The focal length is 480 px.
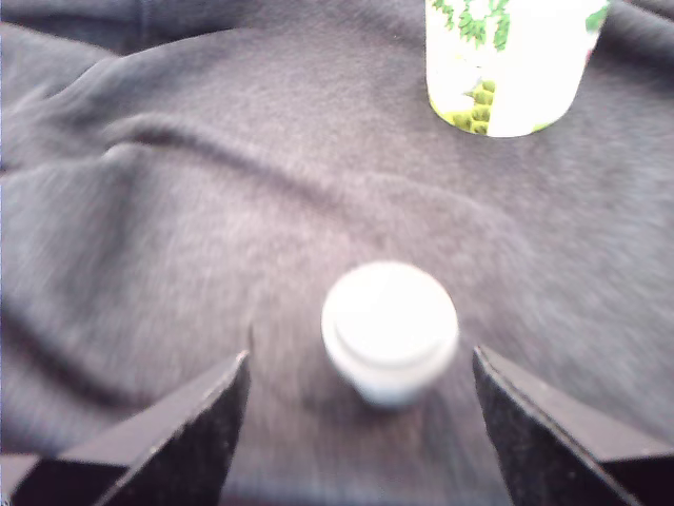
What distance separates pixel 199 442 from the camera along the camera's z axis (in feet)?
0.325

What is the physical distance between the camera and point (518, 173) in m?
0.228

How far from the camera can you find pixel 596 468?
3.02 inches

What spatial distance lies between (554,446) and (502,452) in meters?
0.026

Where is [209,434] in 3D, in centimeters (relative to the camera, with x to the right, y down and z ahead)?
(-2.8, 4.0, 10.3)

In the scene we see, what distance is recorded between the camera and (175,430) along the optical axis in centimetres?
9.0

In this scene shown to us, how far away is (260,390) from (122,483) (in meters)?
0.099

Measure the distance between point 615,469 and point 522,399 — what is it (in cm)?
2.8

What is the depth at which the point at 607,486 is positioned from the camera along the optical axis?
7.4cm

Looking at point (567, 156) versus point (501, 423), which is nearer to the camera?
point (501, 423)

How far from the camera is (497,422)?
11.4 centimetres

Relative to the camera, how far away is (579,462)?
0.081 meters

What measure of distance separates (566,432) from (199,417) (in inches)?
2.77

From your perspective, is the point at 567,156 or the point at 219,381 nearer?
the point at 219,381

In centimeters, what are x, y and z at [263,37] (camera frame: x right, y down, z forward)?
(-4.9, -13.7, 30.6)

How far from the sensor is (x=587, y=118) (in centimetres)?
24.5

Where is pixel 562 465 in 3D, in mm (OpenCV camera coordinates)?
(40, 39, 87)

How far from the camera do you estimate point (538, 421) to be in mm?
94
